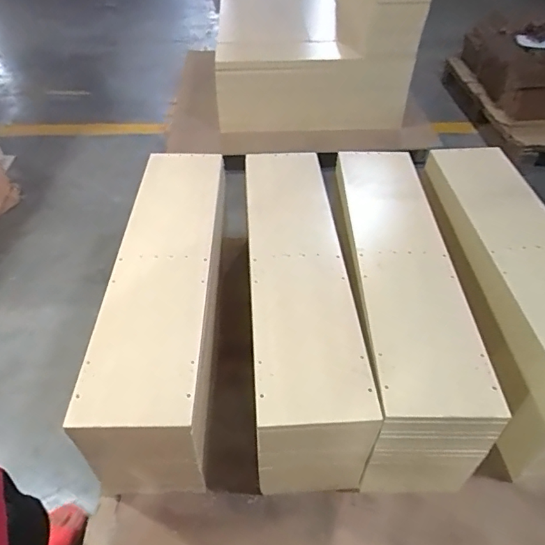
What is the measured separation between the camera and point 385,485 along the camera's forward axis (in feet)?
2.906

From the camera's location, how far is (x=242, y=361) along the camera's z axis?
1154 mm

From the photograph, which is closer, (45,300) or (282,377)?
(282,377)

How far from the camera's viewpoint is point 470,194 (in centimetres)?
115.4

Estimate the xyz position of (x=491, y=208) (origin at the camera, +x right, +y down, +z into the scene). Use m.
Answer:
(0.536, -0.157, 1.106)

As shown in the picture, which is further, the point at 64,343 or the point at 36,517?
the point at 64,343

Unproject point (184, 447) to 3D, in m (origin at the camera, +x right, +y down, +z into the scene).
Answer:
(-0.148, 0.294, 0.758)

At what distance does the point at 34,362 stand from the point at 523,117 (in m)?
2.381

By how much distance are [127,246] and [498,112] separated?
193.5cm

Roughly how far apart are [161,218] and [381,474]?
73.0 cm

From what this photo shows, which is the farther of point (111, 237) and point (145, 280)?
point (111, 237)

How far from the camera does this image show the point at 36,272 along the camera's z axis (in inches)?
64.91

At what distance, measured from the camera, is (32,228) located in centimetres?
178.0

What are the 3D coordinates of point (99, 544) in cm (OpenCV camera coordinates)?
(-32.2, 50.8, 84.2)

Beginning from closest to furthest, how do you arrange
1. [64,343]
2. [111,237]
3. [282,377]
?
1. [282,377]
2. [64,343]
3. [111,237]

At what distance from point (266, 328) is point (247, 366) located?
1.087ft

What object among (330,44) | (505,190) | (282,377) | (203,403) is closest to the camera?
(282,377)

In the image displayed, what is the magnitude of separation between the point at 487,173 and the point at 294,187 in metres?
0.510

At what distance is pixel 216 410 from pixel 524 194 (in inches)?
35.66

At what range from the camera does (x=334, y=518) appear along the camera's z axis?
89.3 cm

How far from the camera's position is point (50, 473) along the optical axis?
109.7cm

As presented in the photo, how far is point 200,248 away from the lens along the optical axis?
3.208 ft

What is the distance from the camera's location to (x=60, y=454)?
1.137 metres
